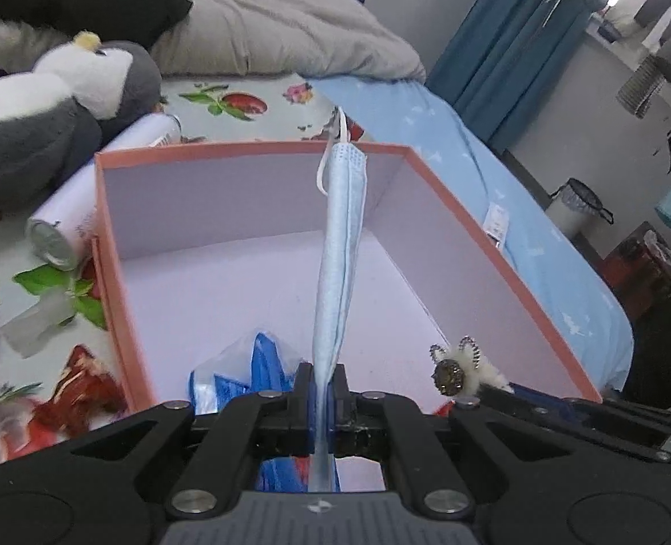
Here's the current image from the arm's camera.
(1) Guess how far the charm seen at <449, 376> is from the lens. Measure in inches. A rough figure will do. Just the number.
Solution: 8
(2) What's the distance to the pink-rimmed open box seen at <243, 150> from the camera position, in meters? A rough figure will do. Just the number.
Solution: 0.33
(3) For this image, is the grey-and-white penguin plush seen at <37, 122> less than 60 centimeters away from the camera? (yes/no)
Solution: yes
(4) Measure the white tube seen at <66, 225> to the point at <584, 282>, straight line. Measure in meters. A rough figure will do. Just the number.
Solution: 0.75
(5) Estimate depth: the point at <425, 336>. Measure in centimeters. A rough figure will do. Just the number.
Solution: 43
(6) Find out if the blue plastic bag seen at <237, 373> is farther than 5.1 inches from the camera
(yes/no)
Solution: yes
